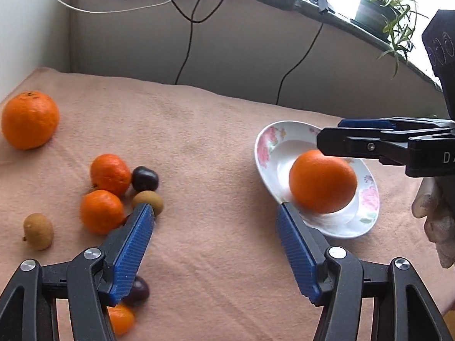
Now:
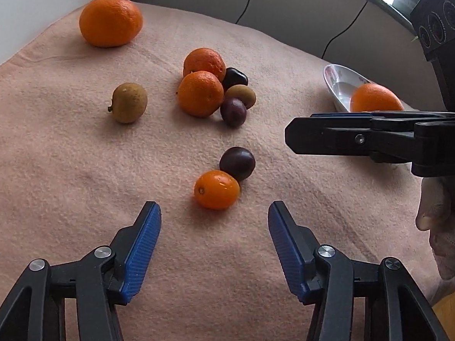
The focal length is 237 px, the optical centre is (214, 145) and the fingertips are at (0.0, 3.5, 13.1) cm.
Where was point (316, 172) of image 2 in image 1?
[229, 280]
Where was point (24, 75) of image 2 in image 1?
out of view
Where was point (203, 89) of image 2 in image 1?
[97, 215]
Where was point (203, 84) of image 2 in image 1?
[96, 211]
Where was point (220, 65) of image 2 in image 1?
[120, 175]
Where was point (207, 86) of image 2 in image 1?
[101, 212]
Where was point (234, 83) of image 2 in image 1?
[142, 186]
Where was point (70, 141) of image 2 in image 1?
[2, 267]
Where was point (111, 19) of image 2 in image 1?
[24, 125]
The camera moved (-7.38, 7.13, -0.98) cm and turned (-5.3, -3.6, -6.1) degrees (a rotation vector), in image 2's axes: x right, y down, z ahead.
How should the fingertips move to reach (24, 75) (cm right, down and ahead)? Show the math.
Same point in image 1: out of view, so can't triangulate
Depth by eye ≈ 16.0 cm
Right of the camera ≈ -17.7 cm
Down from the camera ≈ -6.5 cm
From the fingertips = (right, down, depth) − fingertips = (-17.7, -6.5, 16.0) − (0.0, 3.5, 13.1) = (-17.7, -10.0, 2.9) cm
Would the fingertips close on that exact spot? no
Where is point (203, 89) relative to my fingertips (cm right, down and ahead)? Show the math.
Same point in image 1: (97, 215)
Lens distortion: too large to triangulate
Depth by eye ≈ 17.6 cm
Right of the camera = (x − centre x) × depth / focal length = (203 − 214) × 17.6 / 237 = -0.8 cm
Down from the camera = (y − centre y) × depth / focal length = (89 − 145) × 17.6 / 237 = -4.2 cm
From the fingertips = (right, down, depth) − fingertips = (-0.8, -4.2, 17.6) − (0.0, 3.5, 13.1) = (-0.8, -7.7, 4.5) cm
Would the fingertips close on that exact spot? no
